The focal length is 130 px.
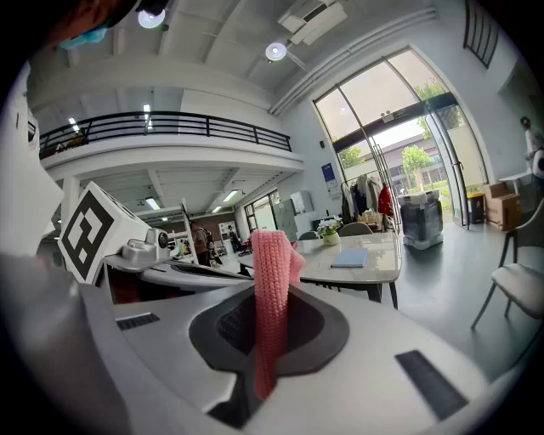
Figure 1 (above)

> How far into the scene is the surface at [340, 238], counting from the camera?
1.00 m
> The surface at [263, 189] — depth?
5.42 m
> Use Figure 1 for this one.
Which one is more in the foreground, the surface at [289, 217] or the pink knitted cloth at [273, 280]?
the pink knitted cloth at [273, 280]
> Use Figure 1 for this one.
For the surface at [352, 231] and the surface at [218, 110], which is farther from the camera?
the surface at [218, 110]
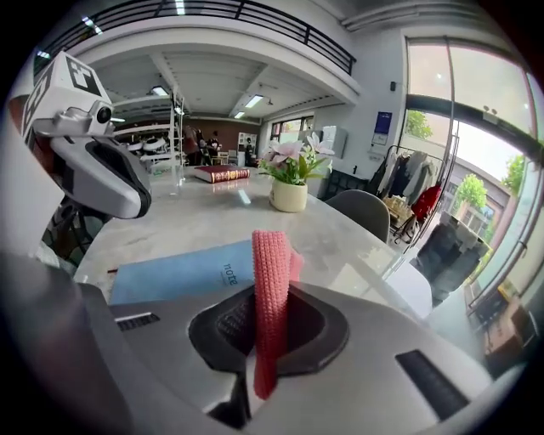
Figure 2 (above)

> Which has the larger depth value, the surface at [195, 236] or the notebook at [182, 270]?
the surface at [195, 236]
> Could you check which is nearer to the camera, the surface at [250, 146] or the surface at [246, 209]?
the surface at [246, 209]
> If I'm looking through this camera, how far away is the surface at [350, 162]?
2.52 m
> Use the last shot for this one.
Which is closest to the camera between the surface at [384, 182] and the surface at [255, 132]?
the surface at [384, 182]
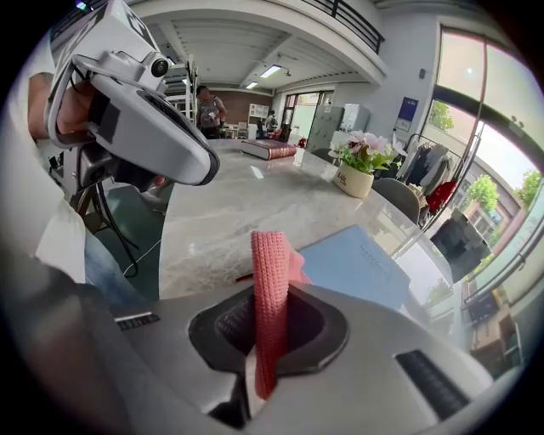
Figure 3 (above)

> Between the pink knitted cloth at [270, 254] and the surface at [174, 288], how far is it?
0.12 m
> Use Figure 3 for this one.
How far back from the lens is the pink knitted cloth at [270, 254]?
0.08 m
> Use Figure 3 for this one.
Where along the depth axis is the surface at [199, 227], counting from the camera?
0.18 m
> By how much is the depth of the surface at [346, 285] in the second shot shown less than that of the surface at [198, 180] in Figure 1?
3.24 m
